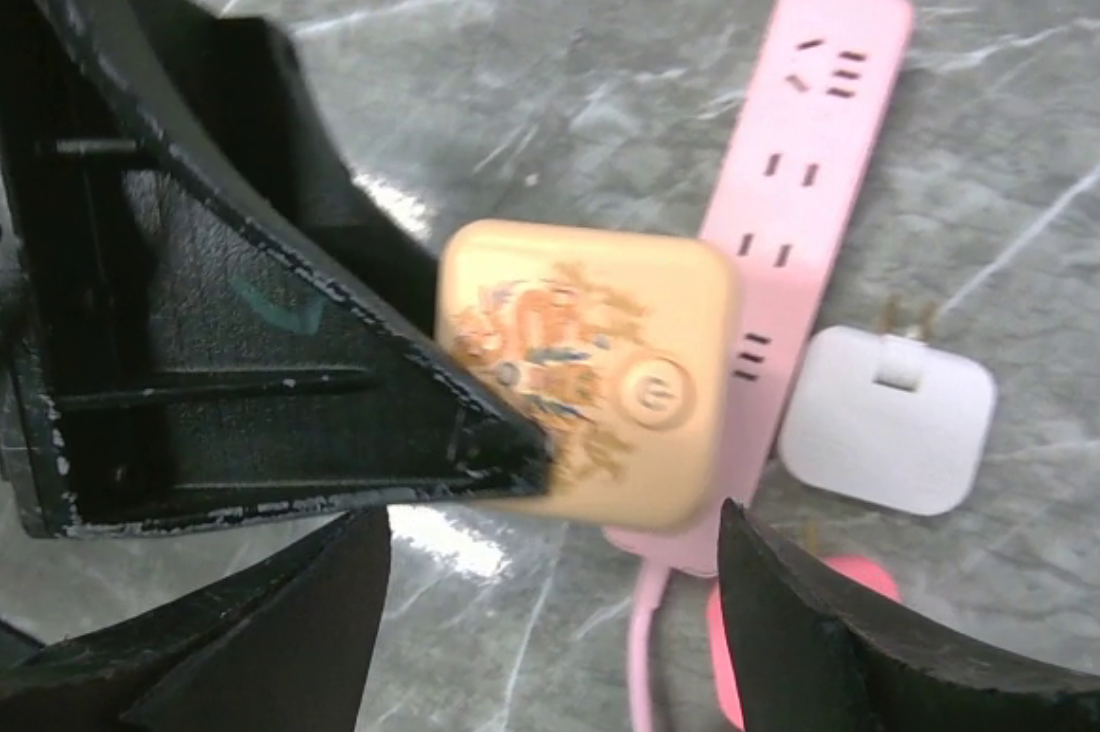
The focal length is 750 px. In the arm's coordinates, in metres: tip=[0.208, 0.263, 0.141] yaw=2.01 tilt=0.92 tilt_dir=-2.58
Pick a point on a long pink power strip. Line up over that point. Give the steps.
Long pink power strip: pixel (837, 36)
Going straight down, the gripper lands at: (618, 493)
Gap right in the image ≈ 0.076 m
Gap up in the image ≈ 0.152 m
Image right, in the arm's axes = (cos(yaw), sin(yaw)) = (cos(2.01), sin(2.01)) = (-0.425, 0.905)
Image up, in the arm's axes = (-sin(yaw), cos(yaw)) = (-0.905, -0.425)
Move = gap right · image right + gap up · image up = 0.076 · (-0.425, 0.905) + 0.152 · (-0.905, -0.425) = (-0.170, 0.004) m
Goal = tip + move = (0.208, 0.263) + (-0.170, 0.004) = (0.038, 0.267) m
Length of the move = √((-0.170)² + 0.004²) = 0.170 m
Already lined up (within 0.02 m)? 0.170 ≥ 0.02, so no
